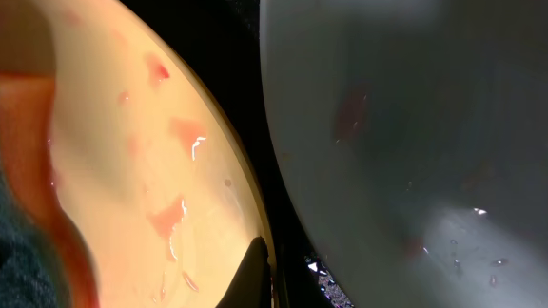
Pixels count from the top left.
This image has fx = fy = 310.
the surface at column 327, row 59 → the surface at column 360, row 258 length (centimeters):
5.0
the surface at column 360, row 258 depth from viewpoint (centimeters):
8.0
the surface at column 544, row 122-the surface at column 47, row 24 closer to camera:
surface at column 544, row 122
distance between the surface at column 47, row 24 and the surface at column 365, row 122 (centimeters):
10.3
